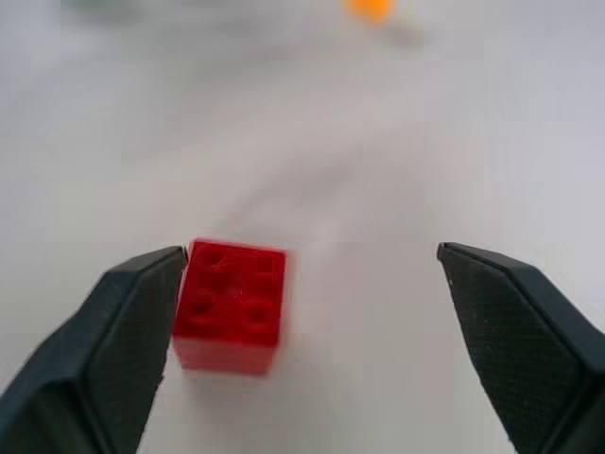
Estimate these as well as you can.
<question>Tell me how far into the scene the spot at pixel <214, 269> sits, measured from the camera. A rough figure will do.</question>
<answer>0.12 metres</answer>
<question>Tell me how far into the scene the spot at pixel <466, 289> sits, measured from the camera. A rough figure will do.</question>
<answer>0.09 metres</answer>
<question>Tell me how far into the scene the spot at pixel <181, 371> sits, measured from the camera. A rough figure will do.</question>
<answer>0.13 metres</answer>
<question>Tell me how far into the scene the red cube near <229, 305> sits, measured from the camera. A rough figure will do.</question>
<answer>0.11 metres</answer>
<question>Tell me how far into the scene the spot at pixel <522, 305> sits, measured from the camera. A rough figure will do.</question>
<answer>0.07 metres</answer>
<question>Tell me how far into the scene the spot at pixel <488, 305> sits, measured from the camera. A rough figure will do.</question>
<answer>0.08 metres</answer>
